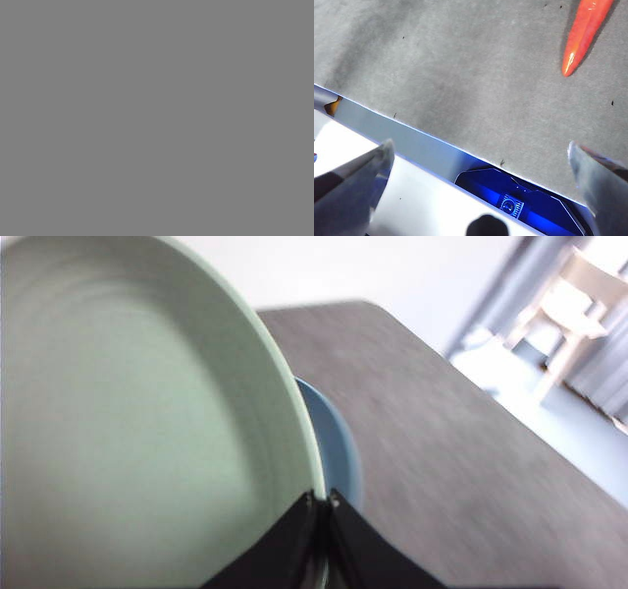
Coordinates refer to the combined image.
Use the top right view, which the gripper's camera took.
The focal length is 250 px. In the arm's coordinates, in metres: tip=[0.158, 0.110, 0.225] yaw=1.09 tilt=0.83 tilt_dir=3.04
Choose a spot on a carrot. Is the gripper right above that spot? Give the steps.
Carrot: at (591, 21)
Spot straight below the gripper: (546, 180)
Gap right in the picture ≈ 0.079 m
Gap up in the picture ≈ 0.191 m
Picture right, in the arm's axes = (cos(yaw), sin(yaw)) = (cos(1.09), sin(1.09)) = (0.462, 0.887)
Picture up, in the arm's axes = (-sin(yaw), cos(yaw)) = (-0.887, 0.462)
Move = gap right × picture right + gap up × picture up = 0.079 × (0.462, 0.887) + 0.191 × (-0.887, 0.462) = (-0.133, 0.158) m
New position = tip + move = (0.158, 0.110) + (-0.133, 0.158) = (0.025, 0.268) m
Distance to move = √((-0.133)² + 0.158²) = 0.207 m
Lined up (within 0.02 m)? 0.207 ≥ 0.02, so no
